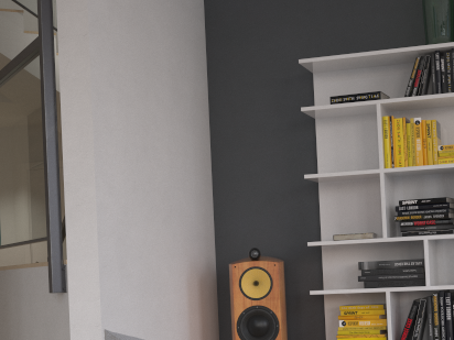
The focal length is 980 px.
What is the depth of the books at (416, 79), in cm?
502.2
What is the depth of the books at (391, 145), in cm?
505.4
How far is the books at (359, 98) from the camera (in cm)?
509.3
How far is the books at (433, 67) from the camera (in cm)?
498.8
